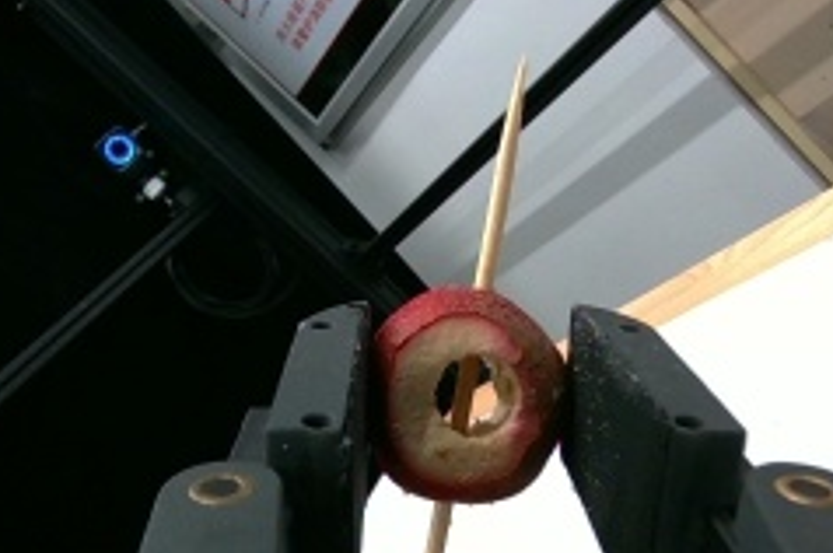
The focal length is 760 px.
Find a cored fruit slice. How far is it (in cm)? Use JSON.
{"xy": [456, 323], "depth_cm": 10.5}
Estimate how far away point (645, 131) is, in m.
1.544
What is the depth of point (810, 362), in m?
0.303
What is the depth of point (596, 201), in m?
1.686
